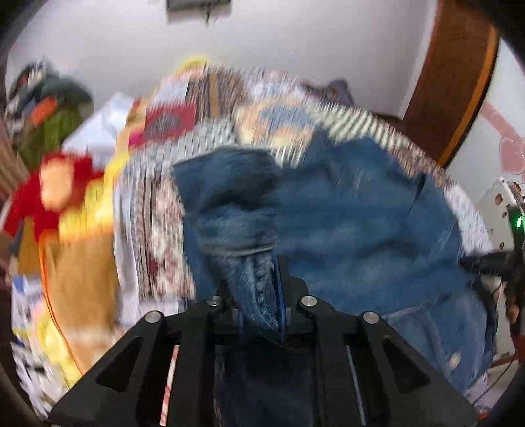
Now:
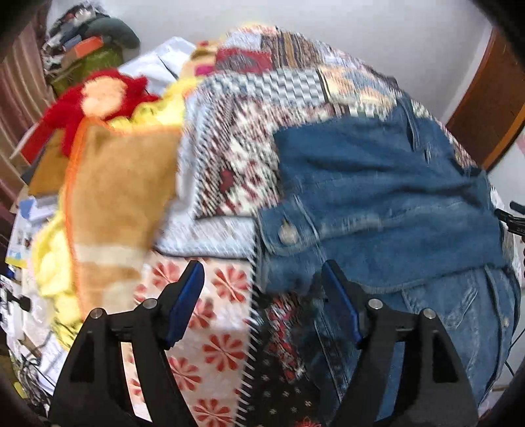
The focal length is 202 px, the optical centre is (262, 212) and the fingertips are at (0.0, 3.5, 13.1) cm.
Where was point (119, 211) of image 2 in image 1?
[83, 306]
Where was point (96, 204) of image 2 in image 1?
[67, 302]
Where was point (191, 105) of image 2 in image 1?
[116, 201]
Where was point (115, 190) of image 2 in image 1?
[77, 291]
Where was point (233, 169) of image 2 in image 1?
[154, 260]
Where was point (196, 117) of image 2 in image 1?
[121, 212]
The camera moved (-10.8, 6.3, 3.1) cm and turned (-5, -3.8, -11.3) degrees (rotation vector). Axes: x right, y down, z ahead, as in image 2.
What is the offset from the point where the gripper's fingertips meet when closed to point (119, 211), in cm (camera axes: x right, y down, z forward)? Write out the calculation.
Match in image 1: (83, 306)
Lens distortion: too large to triangulate
Depth by eye ~ 16.4 cm
Right of the camera ~ -14.1 cm
Down from the camera ~ -0.1 cm
From the fingertips = (right, down, depth) - fingertips = (-14.1, -0.1, 16.4) - (0.0, 3.5, 13.1) = (-14.1, -3.6, 3.3) cm
Between the fingers? no
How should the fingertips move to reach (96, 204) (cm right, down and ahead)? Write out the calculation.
Match in image 1: (67, 302)
Lens distortion: too large to triangulate
Depth by eye ~ 14.9 cm
Right of the camera ~ -16.4 cm
Down from the camera ~ -0.8 cm
From the fingertips = (right, down, depth) - fingertips = (-16.4, -0.8, 14.9) - (0.0, 3.5, 13.1) = (-16.4, -4.3, 1.8) cm
Between the fingers? no
